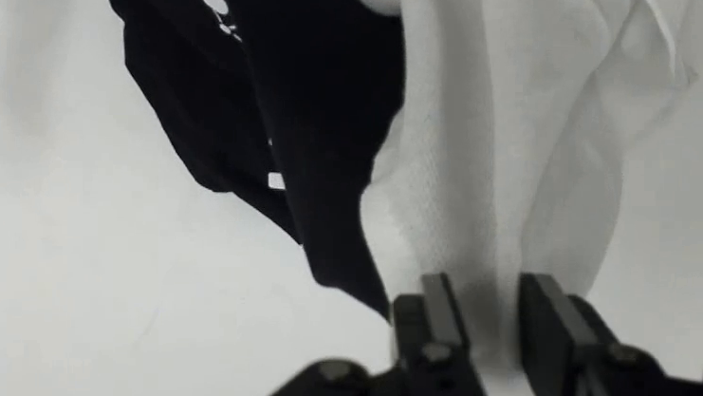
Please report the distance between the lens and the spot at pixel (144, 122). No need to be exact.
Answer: 446 mm
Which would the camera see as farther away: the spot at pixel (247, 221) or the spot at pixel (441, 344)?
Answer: the spot at pixel (247, 221)
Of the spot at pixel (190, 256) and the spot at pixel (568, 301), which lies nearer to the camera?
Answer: the spot at pixel (568, 301)
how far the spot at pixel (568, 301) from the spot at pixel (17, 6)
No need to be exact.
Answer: 404 mm
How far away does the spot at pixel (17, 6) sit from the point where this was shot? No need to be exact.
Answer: 436 mm
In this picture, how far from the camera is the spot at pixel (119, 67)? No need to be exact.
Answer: 439 mm
